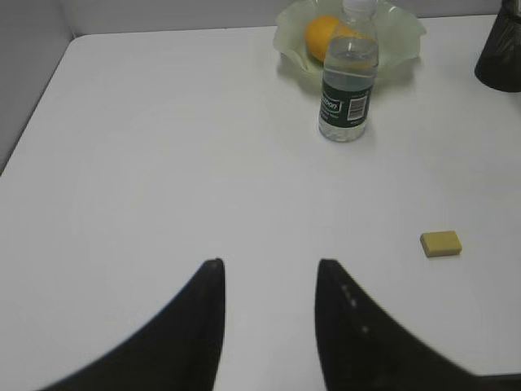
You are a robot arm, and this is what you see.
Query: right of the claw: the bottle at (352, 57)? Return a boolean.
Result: true
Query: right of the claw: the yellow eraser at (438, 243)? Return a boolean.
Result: true
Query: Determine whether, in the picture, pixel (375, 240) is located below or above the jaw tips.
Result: above
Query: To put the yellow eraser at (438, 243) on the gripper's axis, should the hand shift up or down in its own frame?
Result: down
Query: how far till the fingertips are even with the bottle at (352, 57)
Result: roughly 13.3 inches
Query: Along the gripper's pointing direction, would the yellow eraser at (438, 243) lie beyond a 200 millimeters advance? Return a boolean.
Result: true
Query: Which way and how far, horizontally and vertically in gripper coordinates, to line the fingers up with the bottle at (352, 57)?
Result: right by 3.6 inches, up by 1.8 inches
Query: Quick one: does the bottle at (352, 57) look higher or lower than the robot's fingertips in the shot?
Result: higher
